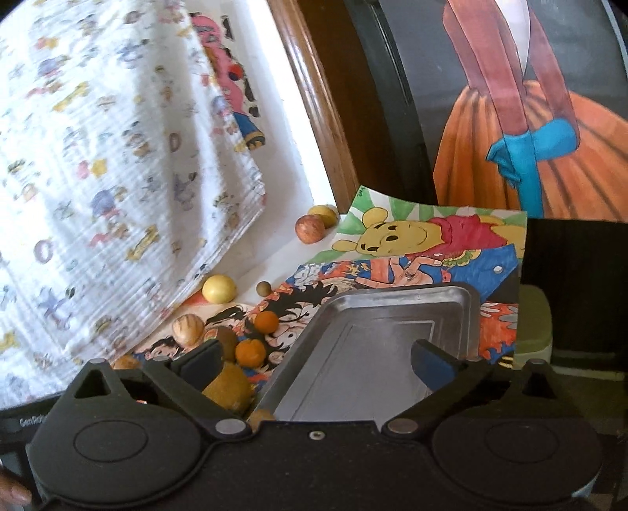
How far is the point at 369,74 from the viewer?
2.149 ft

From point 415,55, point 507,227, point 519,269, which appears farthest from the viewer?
point 415,55

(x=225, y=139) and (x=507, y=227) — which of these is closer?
(x=507, y=227)

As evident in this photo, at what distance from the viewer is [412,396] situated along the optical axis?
23.2cm

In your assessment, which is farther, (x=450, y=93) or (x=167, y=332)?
(x=450, y=93)

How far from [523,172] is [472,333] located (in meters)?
0.559

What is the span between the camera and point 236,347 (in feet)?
1.114

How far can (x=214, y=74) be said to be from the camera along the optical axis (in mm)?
457

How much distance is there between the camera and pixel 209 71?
0.450 m

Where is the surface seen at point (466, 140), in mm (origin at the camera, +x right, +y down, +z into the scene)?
(372, -324, 611)

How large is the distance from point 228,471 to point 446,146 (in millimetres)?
789

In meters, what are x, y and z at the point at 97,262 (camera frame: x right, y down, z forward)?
(-0.333, -0.014, 0.353)

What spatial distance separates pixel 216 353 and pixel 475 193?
760 mm

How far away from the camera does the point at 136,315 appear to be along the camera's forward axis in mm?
409

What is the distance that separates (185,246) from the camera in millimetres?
479

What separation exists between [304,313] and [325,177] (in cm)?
38.6

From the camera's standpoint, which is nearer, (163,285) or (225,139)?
(163,285)

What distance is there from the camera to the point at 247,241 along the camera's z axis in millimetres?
600

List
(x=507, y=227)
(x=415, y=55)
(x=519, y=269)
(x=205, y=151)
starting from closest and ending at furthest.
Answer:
(x=519, y=269)
(x=507, y=227)
(x=205, y=151)
(x=415, y=55)

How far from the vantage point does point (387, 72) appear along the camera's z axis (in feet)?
2.060

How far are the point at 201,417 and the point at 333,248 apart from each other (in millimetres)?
535

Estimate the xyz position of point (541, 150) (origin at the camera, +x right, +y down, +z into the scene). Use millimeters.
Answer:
(526, -284, 496)

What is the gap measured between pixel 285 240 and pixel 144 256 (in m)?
0.334
